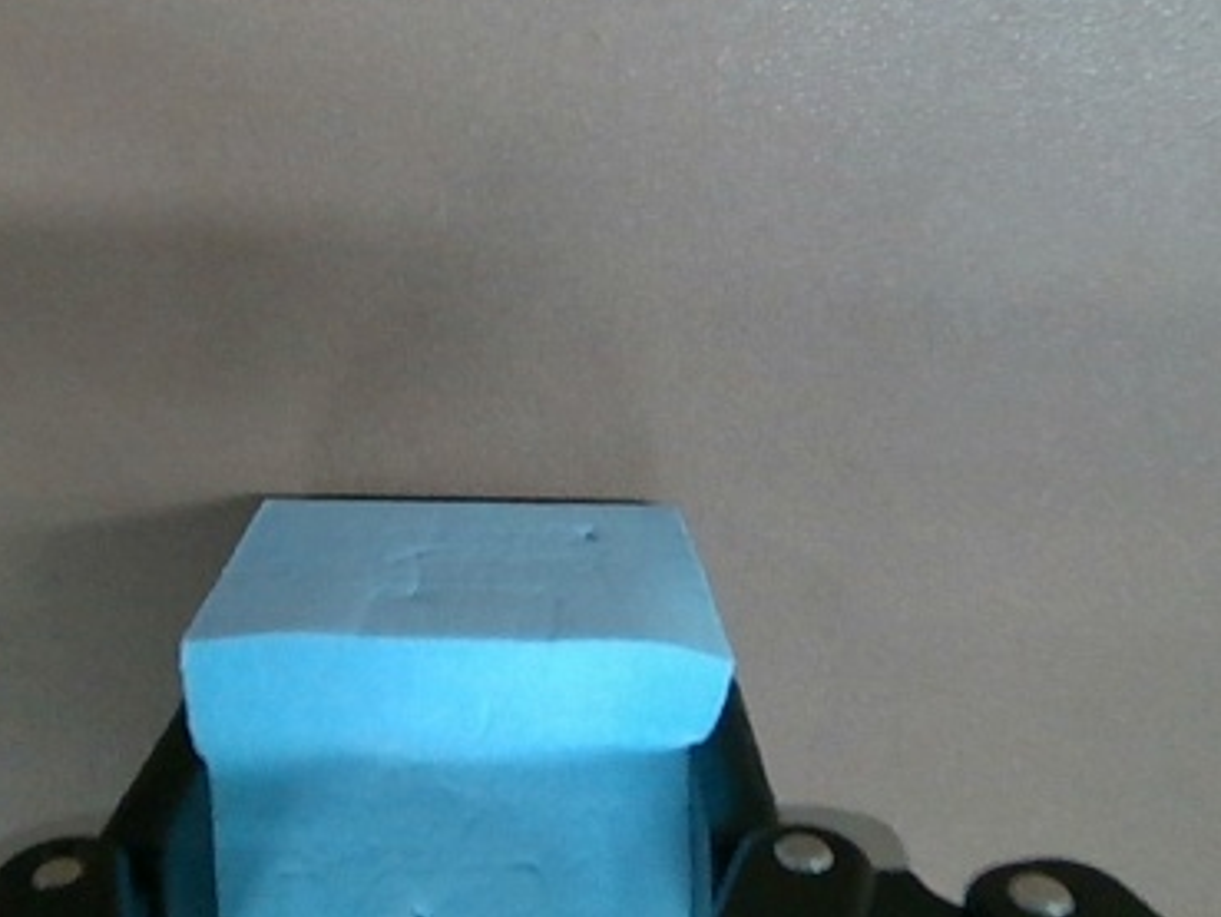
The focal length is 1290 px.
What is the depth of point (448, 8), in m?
0.189
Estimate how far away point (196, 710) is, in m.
0.132
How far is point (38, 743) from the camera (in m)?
0.199
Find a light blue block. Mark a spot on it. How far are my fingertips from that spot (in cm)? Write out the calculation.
Where the fingertips would meet: at (463, 739), depth ≈ 16.4 cm
Light blue block: at (448, 700), depth ≈ 13.2 cm
Ahead = object depth − fingertip depth = 13.2 − 16.4 = -3.2 cm
Right of the fingertips ≈ 0.1 cm
Down from the fingertips ≈ -1.6 cm
Total distance = √(ahead² + right² + down²) = √((-3.2)² + 0.1² + (-1.6)²) = 3.6 cm
